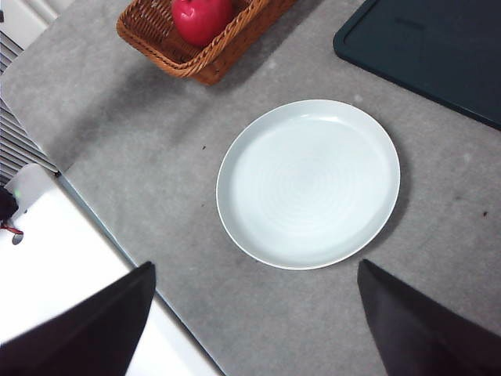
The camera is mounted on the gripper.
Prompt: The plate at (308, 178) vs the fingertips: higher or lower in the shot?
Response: higher

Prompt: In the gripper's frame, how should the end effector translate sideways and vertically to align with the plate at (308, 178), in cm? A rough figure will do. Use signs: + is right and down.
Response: (5, 5)

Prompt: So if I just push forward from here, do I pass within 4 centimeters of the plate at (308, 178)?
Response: no

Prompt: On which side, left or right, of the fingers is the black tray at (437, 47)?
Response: right

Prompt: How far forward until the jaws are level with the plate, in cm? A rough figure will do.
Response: 24

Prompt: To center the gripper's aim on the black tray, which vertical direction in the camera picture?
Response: up

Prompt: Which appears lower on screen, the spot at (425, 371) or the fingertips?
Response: the spot at (425, 371)

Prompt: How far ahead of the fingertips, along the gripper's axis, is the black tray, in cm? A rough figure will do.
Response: 30

